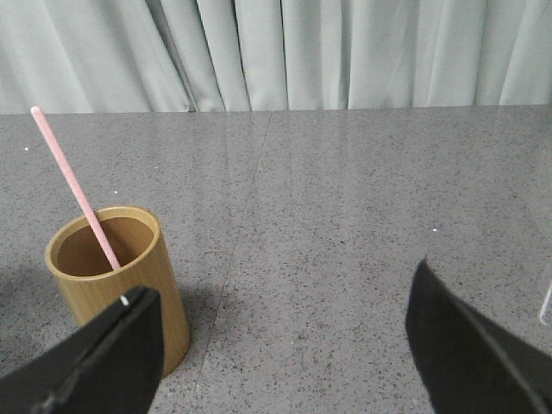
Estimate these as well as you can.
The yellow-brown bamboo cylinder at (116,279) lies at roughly 28.7 cm from the camera.
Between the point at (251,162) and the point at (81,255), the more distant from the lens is the point at (251,162).
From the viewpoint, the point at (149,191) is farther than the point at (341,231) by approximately 9.6 cm.
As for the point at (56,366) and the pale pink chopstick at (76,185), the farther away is the pale pink chopstick at (76,185).
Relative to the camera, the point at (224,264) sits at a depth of 46.9 cm.
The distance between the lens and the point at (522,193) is 53.4 cm.
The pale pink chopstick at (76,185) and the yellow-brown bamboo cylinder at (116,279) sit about 8.8 cm from each other.
